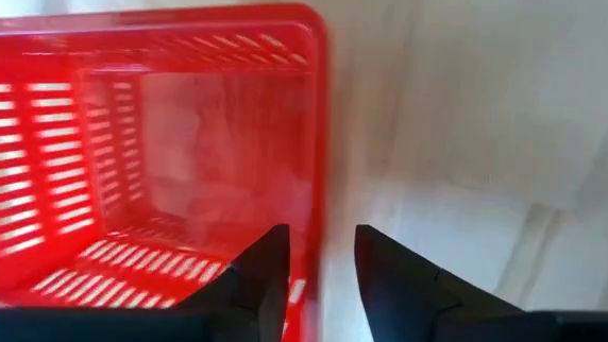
Report the depth value at the red basket at [136, 168]. (in inches)
~6.7 inches
Say how far the spot at pixel [340, 20] is from the red basket at [136, 168]. (in inches)
~4.7 inches
Does the spot at pixel [494, 112] appear closer to the camera than the spot at pixel [39, 260] in this picture? Answer yes or no.
yes
Who is nearer to the camera, the spot at pixel [340, 20] or the spot at pixel [88, 144]?
the spot at pixel [340, 20]
